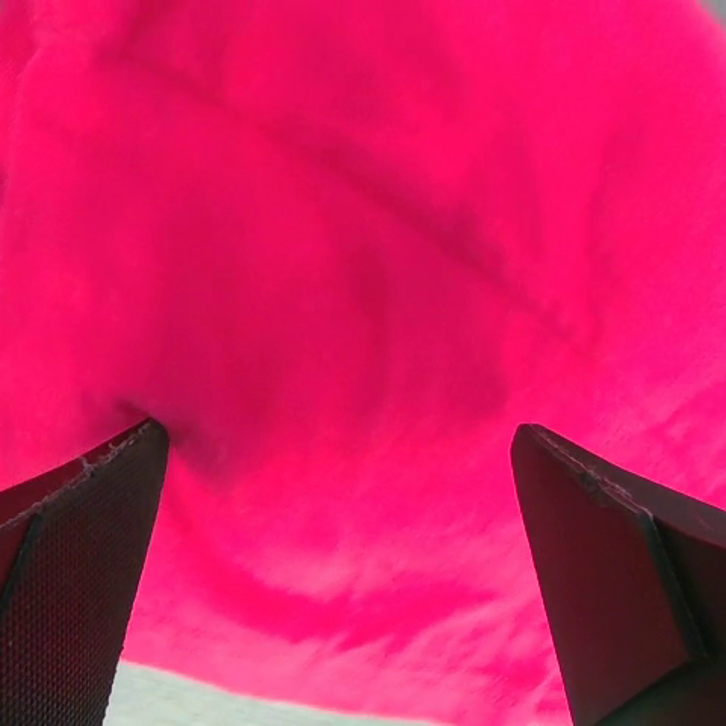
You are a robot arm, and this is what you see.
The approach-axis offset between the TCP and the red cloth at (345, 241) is 3.3 cm.
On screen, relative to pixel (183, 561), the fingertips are higher.
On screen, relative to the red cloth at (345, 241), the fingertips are lower.
